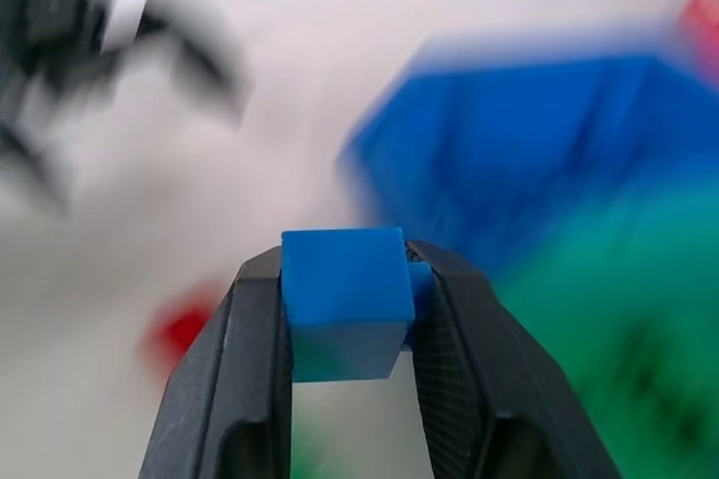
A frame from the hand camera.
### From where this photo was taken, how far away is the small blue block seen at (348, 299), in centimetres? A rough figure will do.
I'd say 8 cm.

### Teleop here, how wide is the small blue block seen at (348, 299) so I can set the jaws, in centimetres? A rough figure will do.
2 cm wide.

